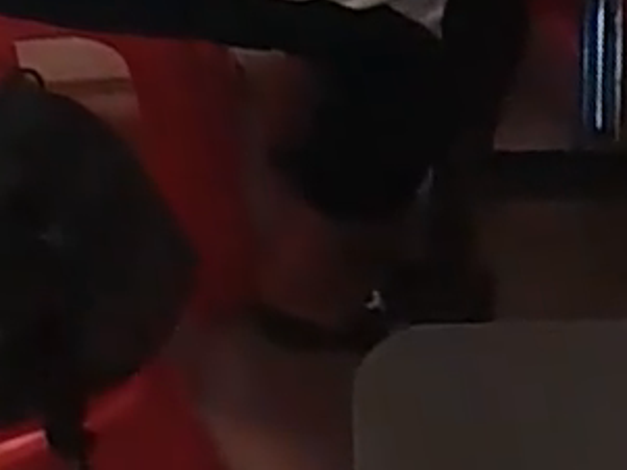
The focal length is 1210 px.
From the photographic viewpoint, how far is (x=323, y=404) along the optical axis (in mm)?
1421

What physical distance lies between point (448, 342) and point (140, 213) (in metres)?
0.40

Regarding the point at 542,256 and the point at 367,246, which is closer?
the point at 542,256

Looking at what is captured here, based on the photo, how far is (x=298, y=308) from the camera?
139.0cm

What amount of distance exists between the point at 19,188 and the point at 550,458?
452 millimetres

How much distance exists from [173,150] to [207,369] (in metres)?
0.28

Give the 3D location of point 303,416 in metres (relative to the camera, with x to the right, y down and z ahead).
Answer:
(-0.011, 0.209, 1.427)

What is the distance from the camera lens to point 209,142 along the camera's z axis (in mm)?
1331

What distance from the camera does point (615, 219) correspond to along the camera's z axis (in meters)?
0.87

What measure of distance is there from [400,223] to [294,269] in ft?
0.50

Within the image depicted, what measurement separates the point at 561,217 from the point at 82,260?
340 mm

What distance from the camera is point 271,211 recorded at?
1.35 m

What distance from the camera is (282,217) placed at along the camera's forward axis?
4.440 ft

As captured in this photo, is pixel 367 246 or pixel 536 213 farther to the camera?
pixel 367 246

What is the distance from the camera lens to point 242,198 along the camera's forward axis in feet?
4.46

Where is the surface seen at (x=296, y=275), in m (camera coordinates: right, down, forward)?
(-0.018, 0.045, 1.379)

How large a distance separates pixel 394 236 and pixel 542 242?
0.41m

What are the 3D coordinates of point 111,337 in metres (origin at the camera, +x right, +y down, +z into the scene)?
(-0.131, 0.066, 0.814)

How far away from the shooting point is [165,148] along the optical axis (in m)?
1.35

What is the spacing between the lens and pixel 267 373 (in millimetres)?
1436
